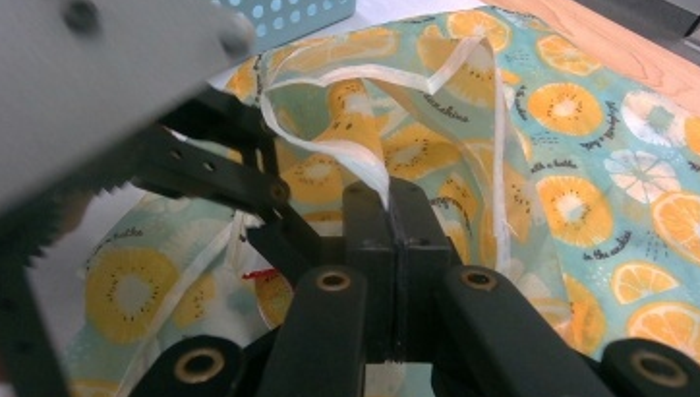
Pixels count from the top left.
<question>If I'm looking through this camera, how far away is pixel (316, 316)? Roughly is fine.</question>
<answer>roughly 6 centimetres</answer>
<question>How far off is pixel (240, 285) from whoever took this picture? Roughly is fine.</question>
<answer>roughly 22 centimetres</answer>
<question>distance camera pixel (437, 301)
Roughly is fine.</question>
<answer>roughly 8 centimetres</answer>
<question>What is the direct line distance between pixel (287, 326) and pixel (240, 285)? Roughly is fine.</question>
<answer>roughly 17 centimetres</answer>
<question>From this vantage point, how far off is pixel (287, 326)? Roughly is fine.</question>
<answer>roughly 6 centimetres</answer>
